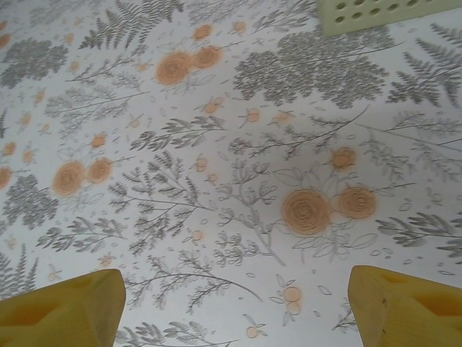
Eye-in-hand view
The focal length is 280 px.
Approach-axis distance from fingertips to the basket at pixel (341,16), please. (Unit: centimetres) 21.9
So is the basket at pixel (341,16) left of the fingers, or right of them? right
